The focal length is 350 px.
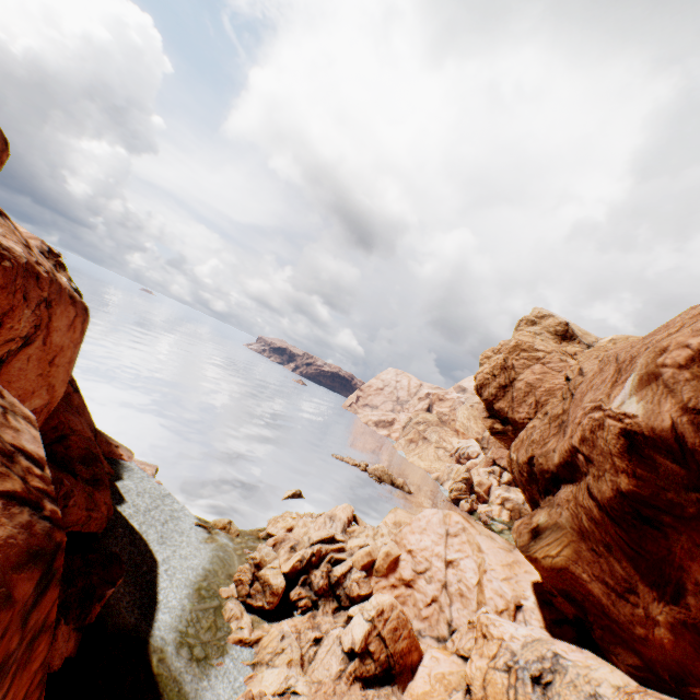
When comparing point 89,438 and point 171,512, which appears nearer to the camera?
point 89,438

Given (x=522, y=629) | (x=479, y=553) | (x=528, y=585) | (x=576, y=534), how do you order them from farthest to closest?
1. (x=479, y=553)
2. (x=528, y=585)
3. (x=522, y=629)
4. (x=576, y=534)

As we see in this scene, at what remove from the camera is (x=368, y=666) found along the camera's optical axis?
17766mm

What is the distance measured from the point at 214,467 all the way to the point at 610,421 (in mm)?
39423

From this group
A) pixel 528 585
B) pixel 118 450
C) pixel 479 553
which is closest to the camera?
pixel 528 585

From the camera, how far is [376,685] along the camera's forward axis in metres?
17.7

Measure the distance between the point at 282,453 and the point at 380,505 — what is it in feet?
57.5

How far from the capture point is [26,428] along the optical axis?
4.71m

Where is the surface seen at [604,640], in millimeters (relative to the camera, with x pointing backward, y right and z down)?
(-14281, 10376, 11849)

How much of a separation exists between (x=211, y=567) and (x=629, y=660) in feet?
74.5

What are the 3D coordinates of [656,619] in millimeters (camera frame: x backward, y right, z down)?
(-12297, 10779, 9472)

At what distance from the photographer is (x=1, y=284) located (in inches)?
456

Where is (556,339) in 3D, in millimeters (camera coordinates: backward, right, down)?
(-59812, 35233, -1776)

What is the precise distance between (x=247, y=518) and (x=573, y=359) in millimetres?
49402

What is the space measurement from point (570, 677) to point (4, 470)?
772 inches

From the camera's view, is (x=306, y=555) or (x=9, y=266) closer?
(x=9, y=266)

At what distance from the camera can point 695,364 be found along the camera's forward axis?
11.2 metres

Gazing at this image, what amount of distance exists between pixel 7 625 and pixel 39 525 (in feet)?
2.85

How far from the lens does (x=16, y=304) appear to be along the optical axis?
496 inches

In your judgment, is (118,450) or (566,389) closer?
(566,389)

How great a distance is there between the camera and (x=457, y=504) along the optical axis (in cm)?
7644

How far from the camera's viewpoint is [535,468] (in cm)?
1962

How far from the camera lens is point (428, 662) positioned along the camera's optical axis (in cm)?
1886
